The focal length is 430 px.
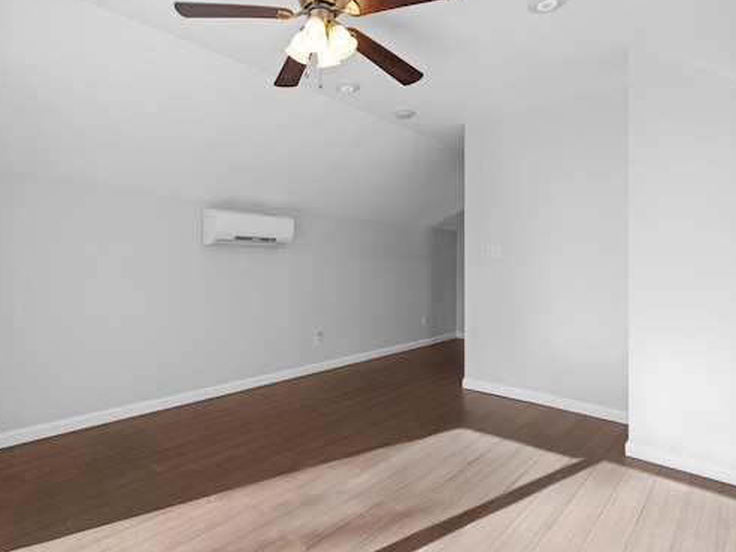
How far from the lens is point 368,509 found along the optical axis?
2.11m

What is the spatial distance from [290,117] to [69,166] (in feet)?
5.41

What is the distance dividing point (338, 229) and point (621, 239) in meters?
2.88

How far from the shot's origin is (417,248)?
6.42 m

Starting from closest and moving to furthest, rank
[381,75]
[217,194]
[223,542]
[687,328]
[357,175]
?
[223,542] < [687,328] < [381,75] < [217,194] < [357,175]

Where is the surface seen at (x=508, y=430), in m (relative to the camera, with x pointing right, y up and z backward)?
(1.00, -1.11, -3.17)

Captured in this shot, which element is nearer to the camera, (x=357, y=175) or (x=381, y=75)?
(x=381, y=75)

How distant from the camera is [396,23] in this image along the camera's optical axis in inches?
96.7

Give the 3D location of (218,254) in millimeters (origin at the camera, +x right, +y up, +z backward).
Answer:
(-1385, 201, -3919)

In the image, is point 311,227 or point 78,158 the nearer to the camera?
point 78,158

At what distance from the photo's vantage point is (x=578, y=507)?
2168mm

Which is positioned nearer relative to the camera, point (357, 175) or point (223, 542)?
point (223, 542)

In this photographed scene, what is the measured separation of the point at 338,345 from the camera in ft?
16.8

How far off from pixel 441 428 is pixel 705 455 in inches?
59.7

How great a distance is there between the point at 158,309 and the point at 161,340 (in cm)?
26

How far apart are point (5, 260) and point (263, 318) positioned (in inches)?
83.9

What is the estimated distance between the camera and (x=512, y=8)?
232cm

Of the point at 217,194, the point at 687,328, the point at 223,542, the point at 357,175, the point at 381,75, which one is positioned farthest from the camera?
the point at 357,175

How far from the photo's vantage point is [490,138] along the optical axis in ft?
13.2

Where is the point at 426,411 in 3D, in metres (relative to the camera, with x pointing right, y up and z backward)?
(0.47, -1.11, -3.57)

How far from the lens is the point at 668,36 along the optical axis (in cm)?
237

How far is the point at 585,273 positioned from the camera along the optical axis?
139 inches

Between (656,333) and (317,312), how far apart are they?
3176 mm
